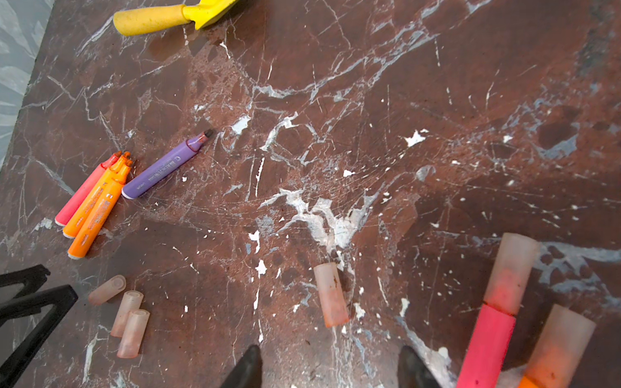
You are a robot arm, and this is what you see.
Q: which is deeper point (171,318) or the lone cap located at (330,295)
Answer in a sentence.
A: Measured from the camera, the farther of point (171,318) and the lone cap located at (330,295) is point (171,318).
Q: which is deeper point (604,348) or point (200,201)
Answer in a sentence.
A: Measured from the camera, the farther of point (604,348) and point (200,201) is point (200,201).
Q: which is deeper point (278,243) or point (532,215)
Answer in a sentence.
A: Measured from the camera, the farther of point (278,243) and point (532,215) is point (278,243).
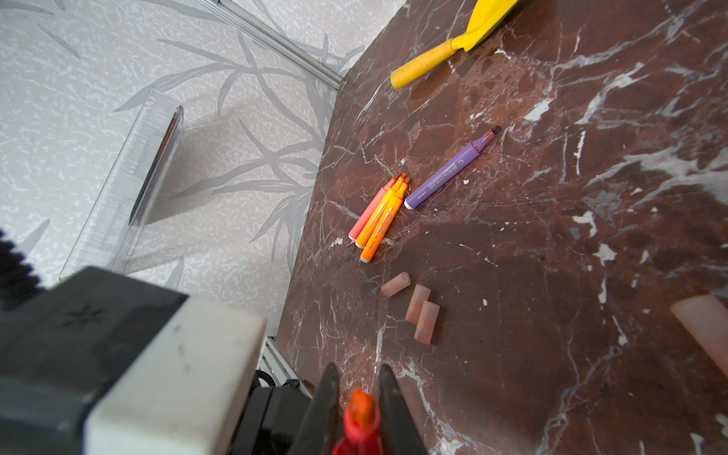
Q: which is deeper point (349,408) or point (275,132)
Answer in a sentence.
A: Measured from the camera, the farther of point (349,408) and point (275,132) is point (275,132).
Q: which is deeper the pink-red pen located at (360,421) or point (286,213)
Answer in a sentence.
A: Measured from the camera, the farther of the pink-red pen located at (360,421) and point (286,213) is point (286,213).
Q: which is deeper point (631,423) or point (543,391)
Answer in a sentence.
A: Measured from the camera, the farther of point (631,423) and point (543,391) is point (543,391).
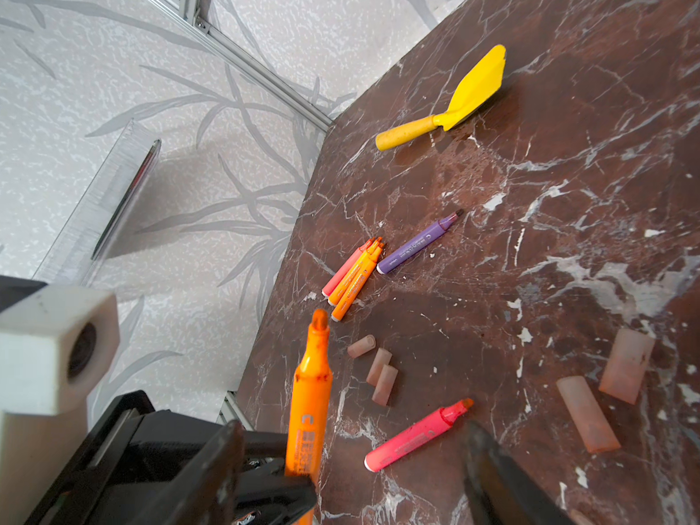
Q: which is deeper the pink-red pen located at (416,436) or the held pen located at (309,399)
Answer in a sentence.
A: Measured from the camera, the farther of the pink-red pen located at (416,436) and the held pen located at (309,399) is the pink-red pen.
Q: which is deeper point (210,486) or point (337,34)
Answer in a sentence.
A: Measured from the camera, the farther of point (210,486) and point (337,34) is point (337,34).
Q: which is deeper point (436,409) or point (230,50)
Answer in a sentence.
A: Measured from the camera, the farther of point (436,409) and point (230,50) is point (230,50).
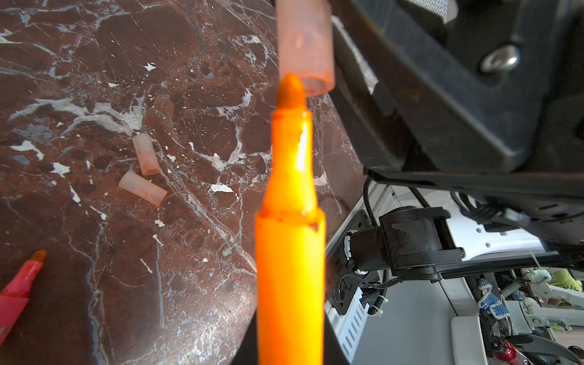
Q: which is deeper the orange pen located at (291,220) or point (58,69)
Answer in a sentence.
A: Measured from the camera, the farther of the orange pen located at (291,220) and point (58,69) is point (58,69).
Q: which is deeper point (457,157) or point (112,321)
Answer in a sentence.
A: Measured from the camera, the farther of point (457,157) and point (112,321) is point (112,321).
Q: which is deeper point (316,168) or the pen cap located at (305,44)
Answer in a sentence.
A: Measured from the camera, the farther of point (316,168) and the pen cap located at (305,44) is point (316,168).
